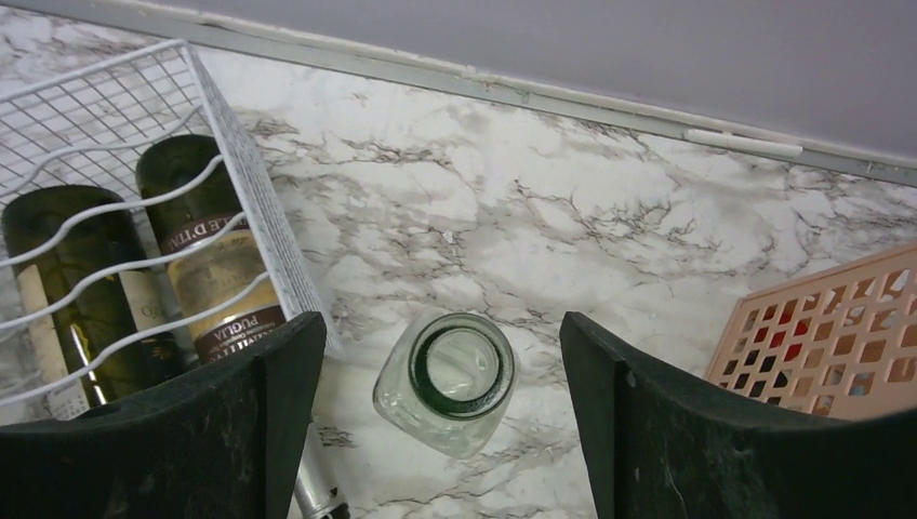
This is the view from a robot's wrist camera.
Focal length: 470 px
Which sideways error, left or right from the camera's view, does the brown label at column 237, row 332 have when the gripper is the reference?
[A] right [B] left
B
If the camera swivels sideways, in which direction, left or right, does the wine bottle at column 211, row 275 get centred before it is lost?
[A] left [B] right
A
